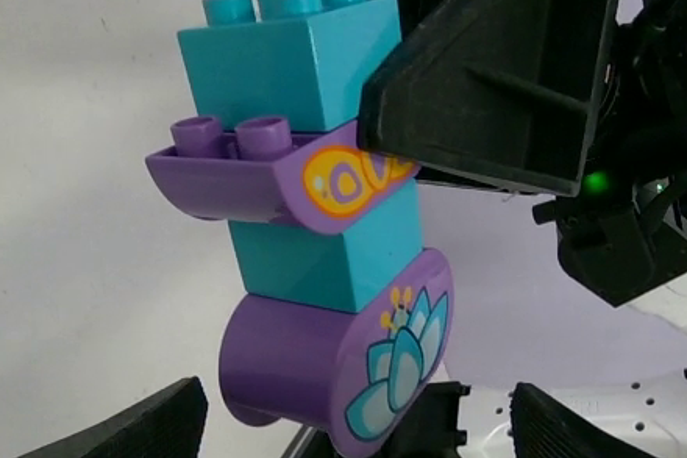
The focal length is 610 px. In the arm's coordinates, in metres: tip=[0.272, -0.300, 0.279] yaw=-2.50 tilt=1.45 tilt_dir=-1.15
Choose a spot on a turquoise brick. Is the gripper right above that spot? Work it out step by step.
Turquoise brick: at (299, 266)
Where the gripper would land: (354, 390)
Error right in the image ≈ -0.034 m
Error up in the image ≈ 0.016 m
Image right, in the arm's axes = (cos(yaw), sin(yaw)) = (cos(-2.50), sin(-2.50)) = (-0.801, -0.598)
Image up, in the arm's axes = (-sin(yaw), cos(yaw)) = (0.598, -0.801)
Move = error right × image right + error up × image up = -0.034 × (-0.801, -0.598) + 0.016 × (0.598, -0.801) = (0.037, 0.008) m
Goal = tip + move = (0.272, -0.300) + (0.037, 0.008) = (0.309, -0.292) m
Length of the move = √(0.037² + 0.008²) = 0.038 m
Lined up (within 0.02 m)? 0.038 ≥ 0.02, so no
